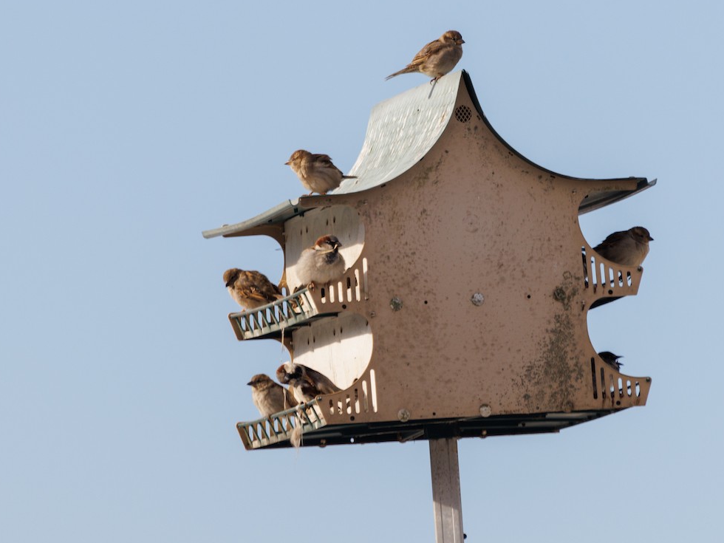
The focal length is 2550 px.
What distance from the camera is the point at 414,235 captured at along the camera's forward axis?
72.4ft

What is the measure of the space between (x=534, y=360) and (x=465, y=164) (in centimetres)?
181

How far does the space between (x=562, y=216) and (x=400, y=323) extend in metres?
1.83

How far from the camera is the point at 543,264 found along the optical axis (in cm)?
2241

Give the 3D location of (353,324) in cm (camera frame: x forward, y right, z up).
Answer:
(2242, -7, -47)

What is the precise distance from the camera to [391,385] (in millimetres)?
21751

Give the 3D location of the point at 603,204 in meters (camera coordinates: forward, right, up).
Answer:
(23.56, 2.24, 0.62)

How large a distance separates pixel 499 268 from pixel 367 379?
156 cm

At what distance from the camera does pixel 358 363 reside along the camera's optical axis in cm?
2227

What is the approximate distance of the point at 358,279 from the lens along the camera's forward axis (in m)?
21.9

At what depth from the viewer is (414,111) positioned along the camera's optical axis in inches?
909

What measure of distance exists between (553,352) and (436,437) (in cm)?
158

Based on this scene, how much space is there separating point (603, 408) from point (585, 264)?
1290 mm

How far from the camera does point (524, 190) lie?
2242cm

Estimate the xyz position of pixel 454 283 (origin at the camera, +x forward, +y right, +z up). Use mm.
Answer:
(22103, 804, -102)

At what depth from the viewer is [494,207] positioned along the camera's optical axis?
2230 cm

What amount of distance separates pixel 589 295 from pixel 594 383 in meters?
0.78

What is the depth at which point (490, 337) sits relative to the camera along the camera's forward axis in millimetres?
22148
